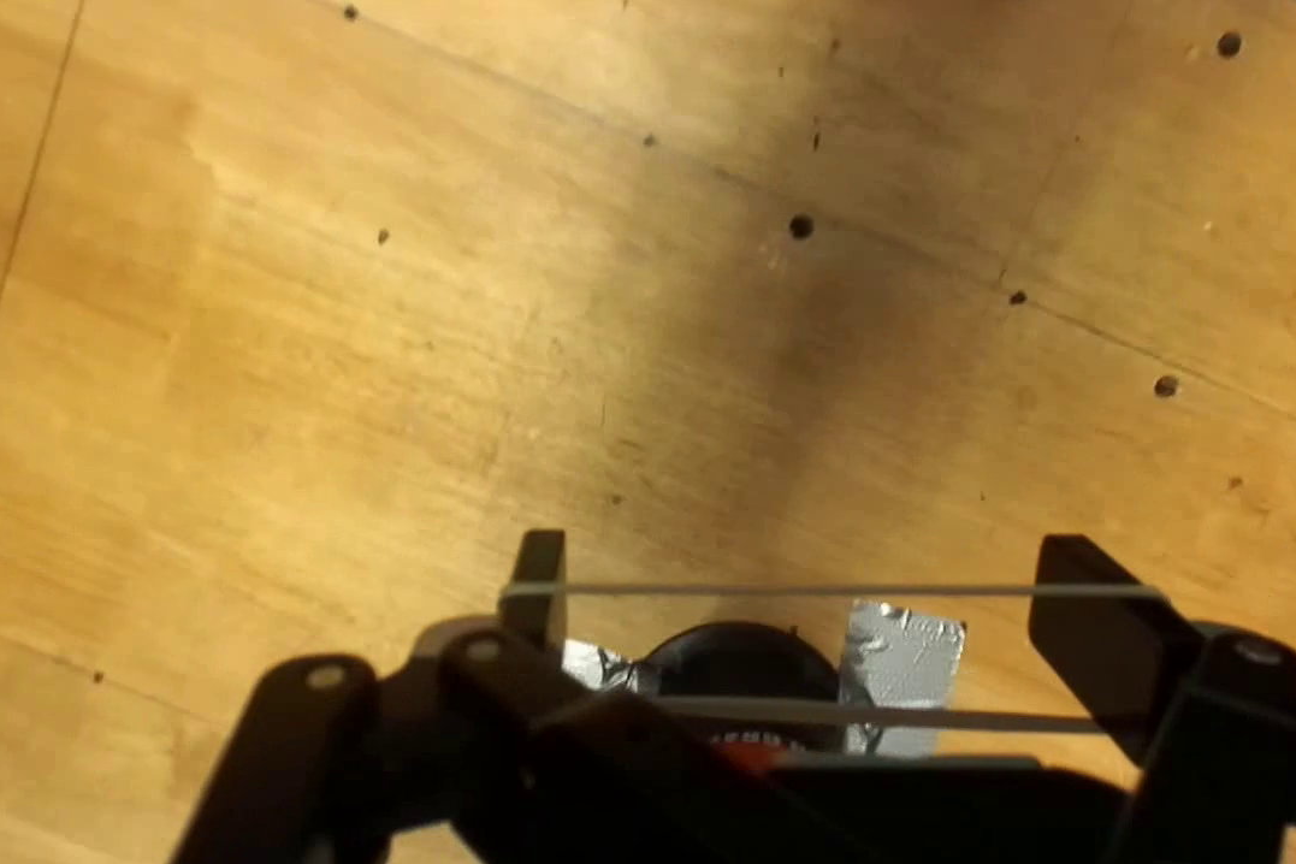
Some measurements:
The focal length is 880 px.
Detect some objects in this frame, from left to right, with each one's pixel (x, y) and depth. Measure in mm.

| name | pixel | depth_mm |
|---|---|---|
| black round object | [739, 658] | 364 |
| silver duct tape piece | [893, 656] | 373 |

